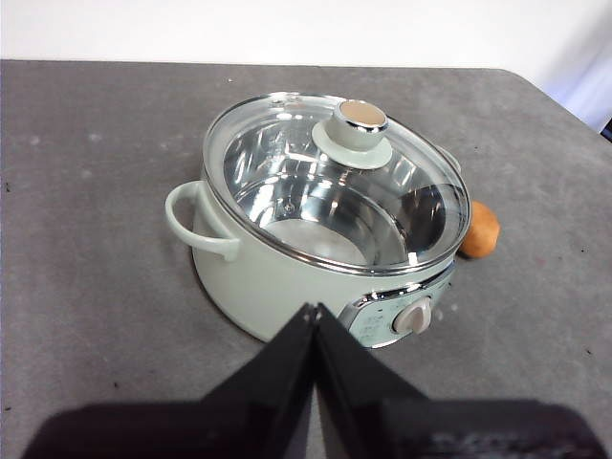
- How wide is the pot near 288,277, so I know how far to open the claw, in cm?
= 22.8
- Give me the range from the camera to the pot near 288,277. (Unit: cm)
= 31.3
